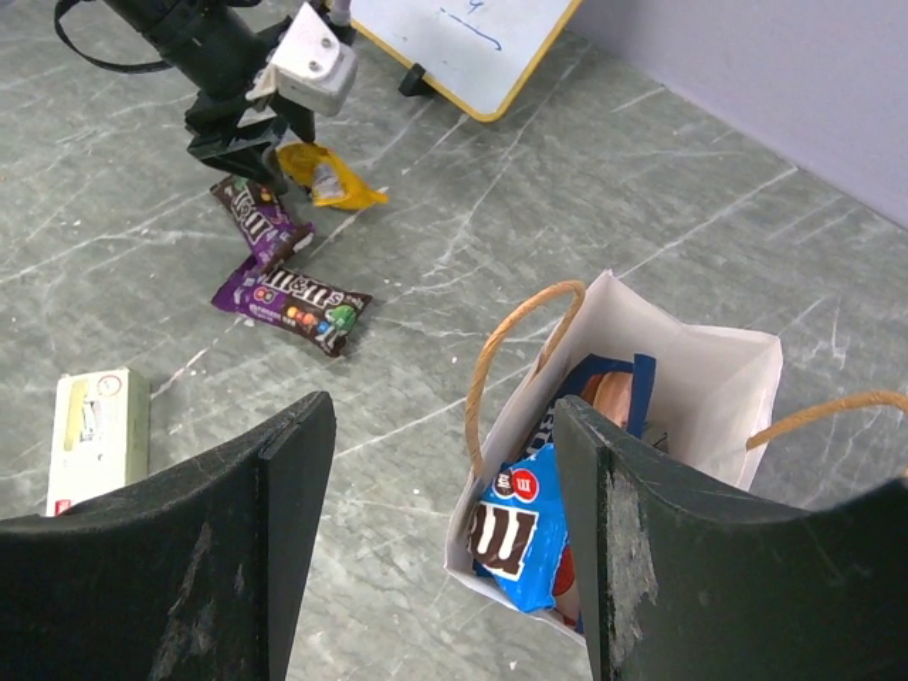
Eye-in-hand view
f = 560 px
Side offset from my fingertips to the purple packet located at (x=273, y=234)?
15.8 cm left.
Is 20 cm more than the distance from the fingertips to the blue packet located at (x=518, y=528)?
Yes.
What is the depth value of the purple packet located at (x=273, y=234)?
46.5 cm.
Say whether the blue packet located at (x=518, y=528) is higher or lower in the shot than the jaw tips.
Lower.
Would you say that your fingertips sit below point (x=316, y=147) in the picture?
Yes.
